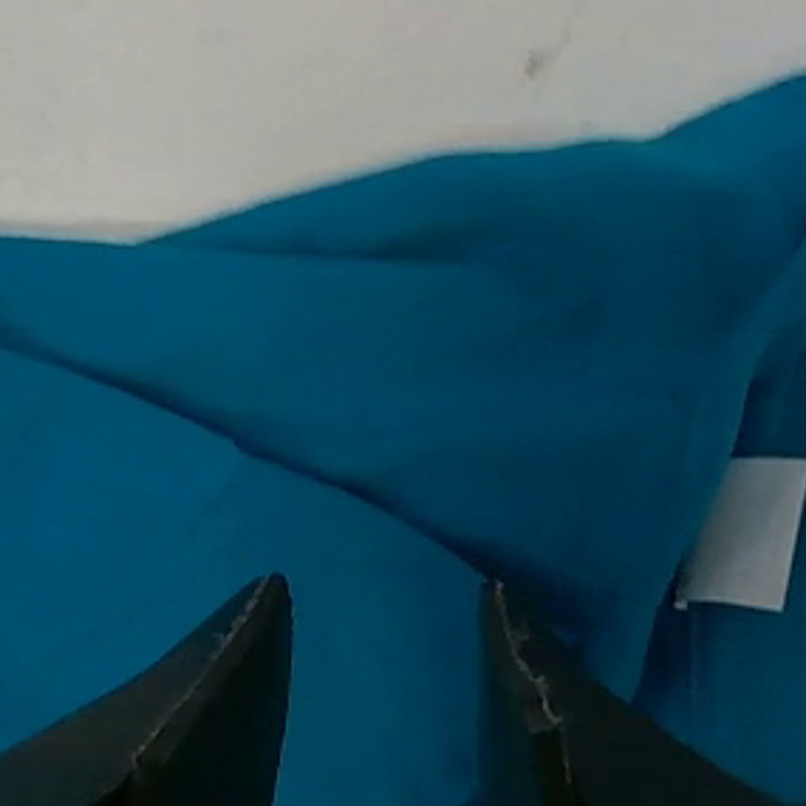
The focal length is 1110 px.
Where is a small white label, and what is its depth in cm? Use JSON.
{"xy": [748, 535], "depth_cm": 19.1}
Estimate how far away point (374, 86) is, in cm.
20.5
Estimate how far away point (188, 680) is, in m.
0.105
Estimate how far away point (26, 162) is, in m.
0.229
